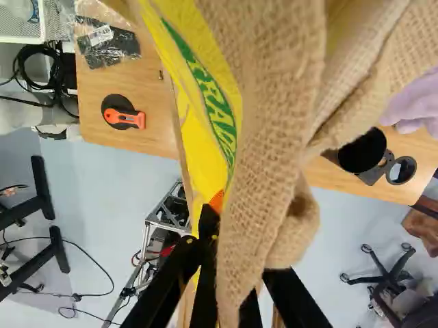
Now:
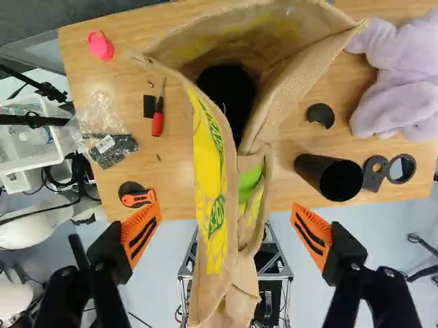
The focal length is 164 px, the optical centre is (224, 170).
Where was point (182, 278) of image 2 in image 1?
[149, 224]
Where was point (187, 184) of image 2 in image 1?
hidden
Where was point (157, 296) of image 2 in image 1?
[116, 241]
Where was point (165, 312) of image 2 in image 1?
[121, 256]
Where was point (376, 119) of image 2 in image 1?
[411, 103]
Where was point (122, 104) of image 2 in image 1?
out of view
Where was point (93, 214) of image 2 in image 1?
[64, 131]
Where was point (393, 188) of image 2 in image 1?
[387, 187]
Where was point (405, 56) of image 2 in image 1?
out of view
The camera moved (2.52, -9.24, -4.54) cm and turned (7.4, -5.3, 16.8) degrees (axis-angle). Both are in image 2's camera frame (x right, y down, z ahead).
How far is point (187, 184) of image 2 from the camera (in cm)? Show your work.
Match in image 1: hidden, so can't triangulate
Depth ≈ 50.0 cm
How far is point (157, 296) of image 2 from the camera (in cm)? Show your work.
Match in image 1: (116, 241)
Lens distortion: small
Corrected for the turn = (116, 241) rotated by (-7.4, 5.3, -16.8) degrees = (157, 291)
Parallax in y = 291 - 296 = -5 px, too small to triangulate
Depth ≈ 149.0 cm
